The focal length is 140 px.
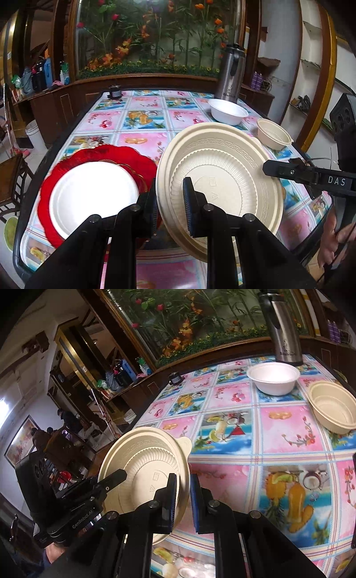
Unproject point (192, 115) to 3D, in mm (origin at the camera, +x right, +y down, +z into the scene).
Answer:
(73, -105, 467)

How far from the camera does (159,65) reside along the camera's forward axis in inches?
48.51

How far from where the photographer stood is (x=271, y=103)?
55.44 inches

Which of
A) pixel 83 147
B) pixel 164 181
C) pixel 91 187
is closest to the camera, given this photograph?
pixel 164 181

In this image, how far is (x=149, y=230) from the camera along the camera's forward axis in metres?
0.065

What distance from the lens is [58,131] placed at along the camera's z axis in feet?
3.836

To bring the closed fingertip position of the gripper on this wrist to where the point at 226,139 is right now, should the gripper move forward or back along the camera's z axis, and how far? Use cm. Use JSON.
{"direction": "forward", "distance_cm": 2.9}

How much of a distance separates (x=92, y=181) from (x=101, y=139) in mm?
175

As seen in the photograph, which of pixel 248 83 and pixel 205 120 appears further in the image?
pixel 248 83

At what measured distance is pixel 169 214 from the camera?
9.0cm

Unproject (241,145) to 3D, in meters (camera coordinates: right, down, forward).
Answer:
(0.088, -0.001, 0.157)

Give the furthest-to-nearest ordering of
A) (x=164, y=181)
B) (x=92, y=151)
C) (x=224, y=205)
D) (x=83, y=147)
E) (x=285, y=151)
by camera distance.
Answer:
(x=285, y=151) > (x=83, y=147) > (x=92, y=151) > (x=224, y=205) > (x=164, y=181)

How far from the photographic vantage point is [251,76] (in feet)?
4.219

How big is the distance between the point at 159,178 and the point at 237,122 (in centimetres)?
39.7

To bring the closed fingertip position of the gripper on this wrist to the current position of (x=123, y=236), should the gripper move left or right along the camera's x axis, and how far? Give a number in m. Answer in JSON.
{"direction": "left", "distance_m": 0.022}

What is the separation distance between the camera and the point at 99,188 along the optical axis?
0.172m

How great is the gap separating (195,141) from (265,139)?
1.084ft

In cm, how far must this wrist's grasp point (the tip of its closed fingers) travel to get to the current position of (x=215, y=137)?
7.5

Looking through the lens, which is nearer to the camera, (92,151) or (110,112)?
(92,151)

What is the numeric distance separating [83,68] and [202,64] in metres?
1.297

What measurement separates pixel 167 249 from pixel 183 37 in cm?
156.7

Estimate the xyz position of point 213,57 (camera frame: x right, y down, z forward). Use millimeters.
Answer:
(474, -986, 1257)

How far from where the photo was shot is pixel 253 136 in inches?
15.76

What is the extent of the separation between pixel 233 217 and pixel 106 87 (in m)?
1.450

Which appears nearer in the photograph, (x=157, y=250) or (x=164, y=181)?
(x=164, y=181)

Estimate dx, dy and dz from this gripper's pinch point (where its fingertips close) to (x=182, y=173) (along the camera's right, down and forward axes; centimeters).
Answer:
(1.2, -0.4, 1.6)

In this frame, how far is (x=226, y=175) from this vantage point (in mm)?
161
